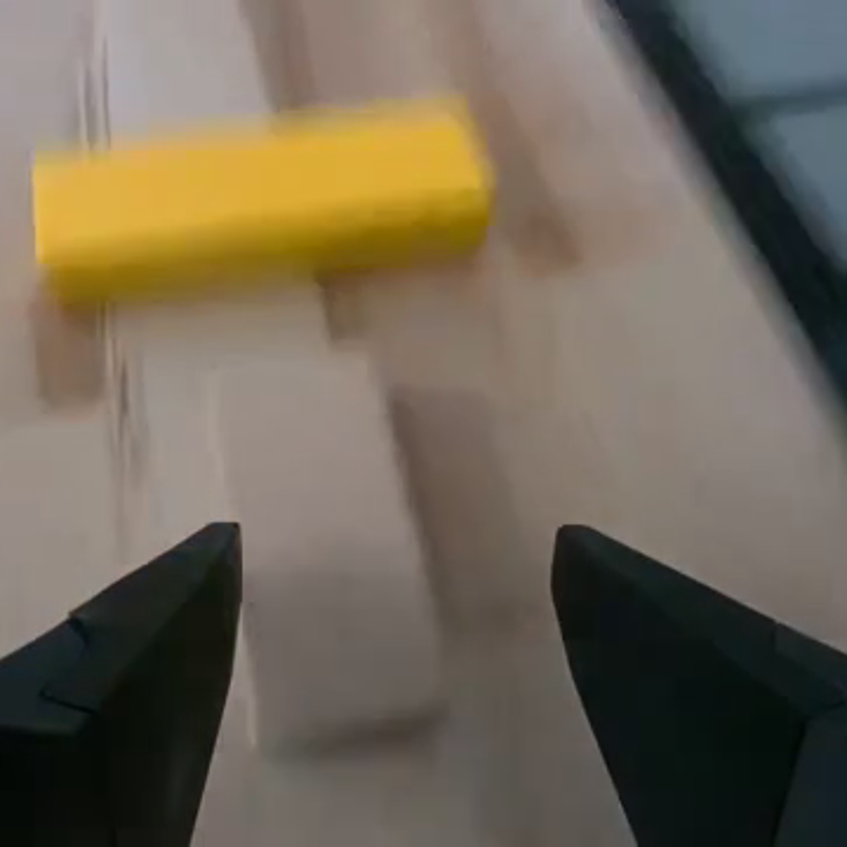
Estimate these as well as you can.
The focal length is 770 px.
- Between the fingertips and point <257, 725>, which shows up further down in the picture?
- point <257, 725>
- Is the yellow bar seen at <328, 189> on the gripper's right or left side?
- left
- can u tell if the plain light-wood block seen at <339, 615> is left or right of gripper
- left
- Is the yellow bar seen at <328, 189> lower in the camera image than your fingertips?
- no
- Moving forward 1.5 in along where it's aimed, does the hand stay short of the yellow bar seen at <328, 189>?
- yes
